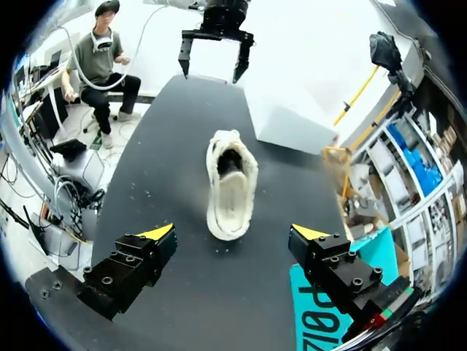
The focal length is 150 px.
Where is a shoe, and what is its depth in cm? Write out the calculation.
Position in the image: (231, 183)
Edges: (210, 185), (256, 185)
Size in the image = 256 - 210 = 46 px
Actual size: about 8.8 cm
Depth = focal length * actual size / size in the image = 150 * 8.8 / 46 = 28.7 cm
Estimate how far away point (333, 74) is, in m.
1.254
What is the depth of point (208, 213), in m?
0.291
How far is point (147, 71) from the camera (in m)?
1.195
